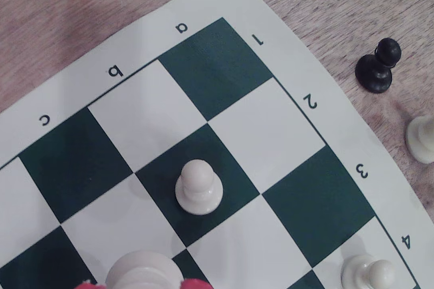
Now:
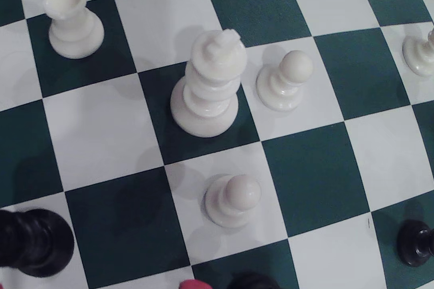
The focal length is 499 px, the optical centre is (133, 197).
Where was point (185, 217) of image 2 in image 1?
out of view
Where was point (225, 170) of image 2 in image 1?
out of view
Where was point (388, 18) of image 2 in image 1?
[319, 249]
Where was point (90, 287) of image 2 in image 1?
out of view
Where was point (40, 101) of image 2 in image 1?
out of view
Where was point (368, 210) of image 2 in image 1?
out of view
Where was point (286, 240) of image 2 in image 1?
out of view
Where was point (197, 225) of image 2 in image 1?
out of view
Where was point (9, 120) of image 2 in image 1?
out of view
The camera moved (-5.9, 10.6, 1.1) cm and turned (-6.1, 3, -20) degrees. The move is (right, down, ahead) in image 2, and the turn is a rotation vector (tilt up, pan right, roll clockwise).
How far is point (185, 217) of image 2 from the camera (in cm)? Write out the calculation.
Same point in image 1: out of view, so can't triangulate
Depth by eye: about 17.5 cm
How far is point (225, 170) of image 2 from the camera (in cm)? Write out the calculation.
Same point in image 1: out of view, so can't triangulate
Depth by eye: about 17.7 cm
